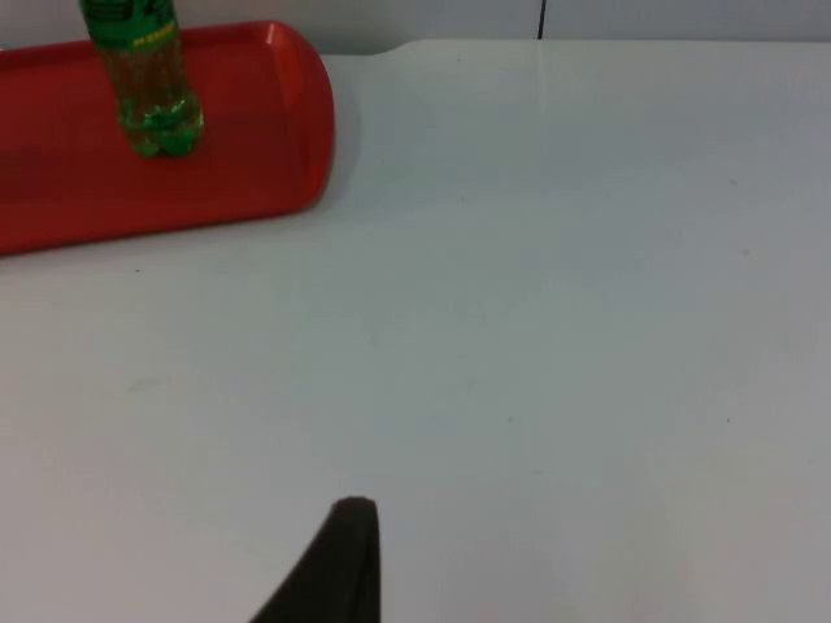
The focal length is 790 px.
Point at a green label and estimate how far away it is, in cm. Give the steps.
Pixel: (120, 25)
Edge pixels: (87, 24), (175, 24)
Span in the image = 175 − 87 = 88 px
Physical span ≈ 5.8 cm
Distance from the camera = focal length × physical span ÷ span in the image = 790 × 5.8 ÷ 88 = 52.1 cm
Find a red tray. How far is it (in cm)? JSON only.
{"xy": [75, 184], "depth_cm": 60.3}
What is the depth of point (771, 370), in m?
0.490
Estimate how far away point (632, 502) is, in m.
0.432
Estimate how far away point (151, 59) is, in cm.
56.3
